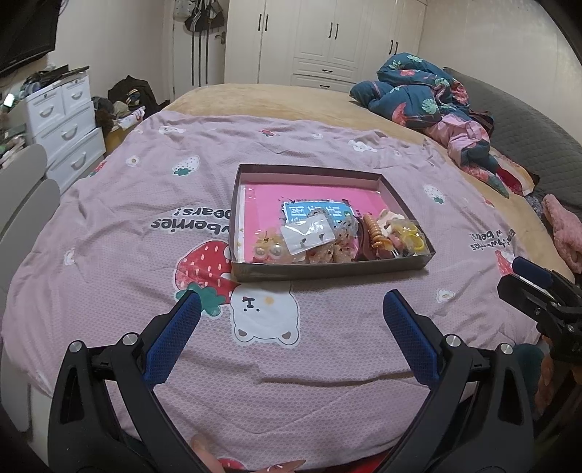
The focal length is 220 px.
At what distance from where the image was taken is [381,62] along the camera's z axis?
2.012m

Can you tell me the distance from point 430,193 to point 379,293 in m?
0.359

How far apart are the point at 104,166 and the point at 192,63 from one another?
300.8 cm

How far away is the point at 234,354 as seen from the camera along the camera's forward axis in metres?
0.199

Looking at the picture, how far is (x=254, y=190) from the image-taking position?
0.404 metres

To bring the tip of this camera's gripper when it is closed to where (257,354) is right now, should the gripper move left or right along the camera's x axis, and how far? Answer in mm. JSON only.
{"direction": "left", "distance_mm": 34}

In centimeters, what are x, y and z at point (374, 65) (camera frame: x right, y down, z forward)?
(103.3, -205.1, 205.6)

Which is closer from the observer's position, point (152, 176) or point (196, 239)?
point (196, 239)

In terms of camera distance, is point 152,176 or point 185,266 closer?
point 185,266

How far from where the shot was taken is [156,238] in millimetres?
290

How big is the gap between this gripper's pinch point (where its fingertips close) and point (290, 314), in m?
0.127

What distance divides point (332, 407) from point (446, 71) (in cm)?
266.8

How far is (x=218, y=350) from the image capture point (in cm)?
19.9

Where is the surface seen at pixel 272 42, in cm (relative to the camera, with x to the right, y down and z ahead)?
(-19.6, -210.1, 182.3)

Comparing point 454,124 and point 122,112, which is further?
point 122,112

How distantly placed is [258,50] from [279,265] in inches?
104.26

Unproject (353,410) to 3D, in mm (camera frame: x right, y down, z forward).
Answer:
(65, 184, 170)

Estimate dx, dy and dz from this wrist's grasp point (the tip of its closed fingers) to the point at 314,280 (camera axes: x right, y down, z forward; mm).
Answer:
(30, 28, 152)

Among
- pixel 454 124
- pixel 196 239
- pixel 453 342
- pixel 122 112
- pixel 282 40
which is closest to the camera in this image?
pixel 453 342

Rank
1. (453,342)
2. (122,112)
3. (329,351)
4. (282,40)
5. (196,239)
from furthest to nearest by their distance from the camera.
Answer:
1. (282,40)
2. (122,112)
3. (196,239)
4. (329,351)
5. (453,342)

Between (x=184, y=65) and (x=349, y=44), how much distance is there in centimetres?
221.0

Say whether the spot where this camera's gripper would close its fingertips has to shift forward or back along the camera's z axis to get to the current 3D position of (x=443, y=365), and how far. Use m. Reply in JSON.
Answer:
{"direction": "back", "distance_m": 0.076}

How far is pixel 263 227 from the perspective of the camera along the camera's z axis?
0.338 metres

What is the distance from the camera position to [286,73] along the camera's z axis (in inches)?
83.43

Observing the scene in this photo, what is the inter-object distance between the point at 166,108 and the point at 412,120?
1274mm

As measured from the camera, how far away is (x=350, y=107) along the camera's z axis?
1140mm

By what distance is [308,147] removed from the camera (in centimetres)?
53.9
